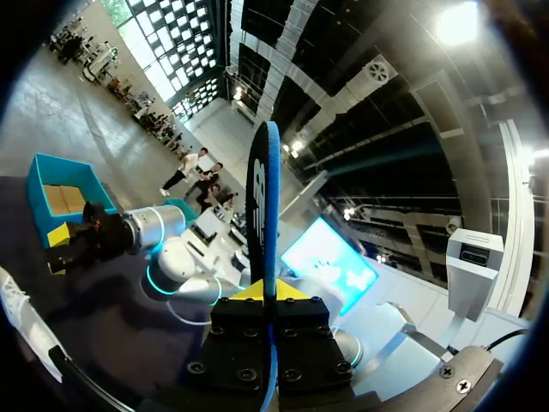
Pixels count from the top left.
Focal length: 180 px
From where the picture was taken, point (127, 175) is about 2.7 m away.
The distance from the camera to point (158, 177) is 4.2 m.
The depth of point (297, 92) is 5.4 m.
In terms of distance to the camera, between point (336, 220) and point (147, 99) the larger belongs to point (336, 220).
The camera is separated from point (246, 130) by 8.3 m.
